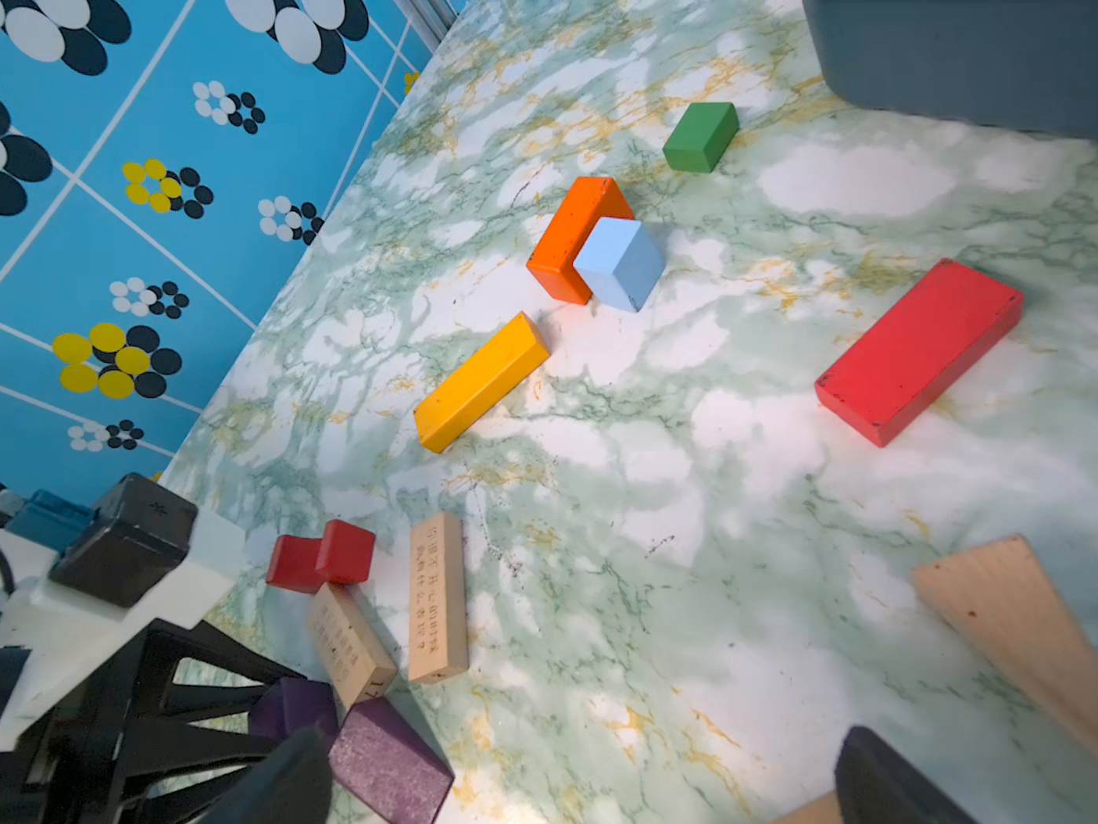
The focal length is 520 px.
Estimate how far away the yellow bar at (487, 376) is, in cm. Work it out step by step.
True size ≈ 8.8 cm
Edge pixels: (420, 437), (537, 332)
Size in the image = √((537 − 420)² + (437 − 332)²) = 157 px
Distance from the camera = focal length × true size ÷ size in the image = 520 × 8.8 ÷ 157 = 29.1 cm
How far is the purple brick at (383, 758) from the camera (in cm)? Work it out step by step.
True size ≈ 5.7 cm
Edge pixels: (342, 724), (441, 805)
Size in the image = √((441 − 342)² + (805 − 724)²) = 128 px
Distance from the camera = focal length × true size ÷ size in the image = 520 × 5.7 ÷ 128 = 23.2 cm
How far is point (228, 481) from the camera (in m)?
0.463
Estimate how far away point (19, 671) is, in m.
0.196
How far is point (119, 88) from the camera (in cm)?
49.8
